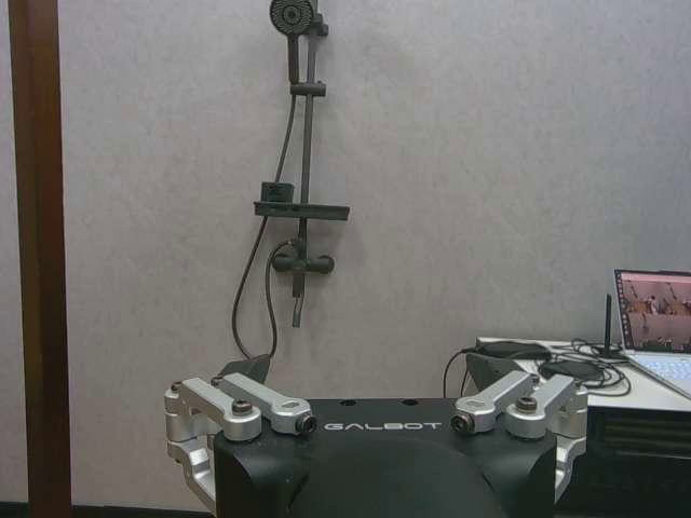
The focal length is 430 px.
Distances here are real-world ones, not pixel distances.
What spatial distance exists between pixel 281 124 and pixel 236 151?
0.523ft

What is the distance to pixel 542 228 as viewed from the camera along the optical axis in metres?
1.318

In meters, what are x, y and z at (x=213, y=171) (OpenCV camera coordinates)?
(-0.416, -0.292, 1.312)

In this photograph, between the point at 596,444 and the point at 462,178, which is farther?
the point at 462,178

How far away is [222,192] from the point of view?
131.8 cm

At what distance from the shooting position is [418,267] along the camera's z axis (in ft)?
4.379

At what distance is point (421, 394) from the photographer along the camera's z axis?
1377mm

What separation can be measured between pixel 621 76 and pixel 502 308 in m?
0.784

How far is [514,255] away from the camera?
1.327 meters

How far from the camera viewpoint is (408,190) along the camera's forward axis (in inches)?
51.62

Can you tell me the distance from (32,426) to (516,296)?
4.055 ft

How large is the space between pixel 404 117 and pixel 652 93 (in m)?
0.751

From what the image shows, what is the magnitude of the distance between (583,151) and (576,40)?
1.079 feet

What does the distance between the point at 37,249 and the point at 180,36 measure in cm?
100.9

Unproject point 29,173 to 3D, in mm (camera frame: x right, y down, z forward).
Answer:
(-396, -115, 524)

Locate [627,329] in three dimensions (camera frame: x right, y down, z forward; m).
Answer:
(0.744, 0.171, 1.122)

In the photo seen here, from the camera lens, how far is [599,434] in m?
0.893

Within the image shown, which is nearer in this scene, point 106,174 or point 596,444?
point 596,444

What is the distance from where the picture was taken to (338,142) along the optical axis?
130.0 cm

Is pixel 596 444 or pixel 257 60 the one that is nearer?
pixel 596 444

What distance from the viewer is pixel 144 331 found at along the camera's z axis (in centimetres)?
136.5
